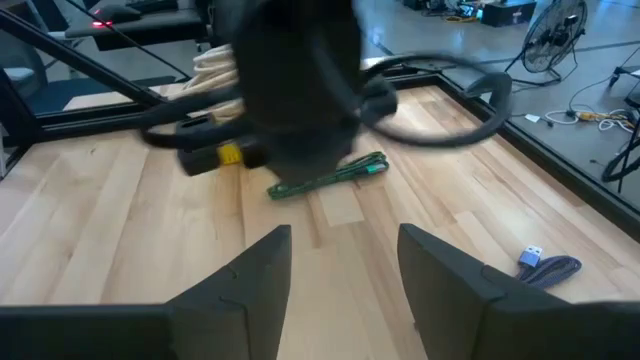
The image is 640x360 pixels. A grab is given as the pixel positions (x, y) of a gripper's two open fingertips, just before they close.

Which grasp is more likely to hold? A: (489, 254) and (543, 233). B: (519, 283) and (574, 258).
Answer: B

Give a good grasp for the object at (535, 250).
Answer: [[520, 239], [564, 301]]

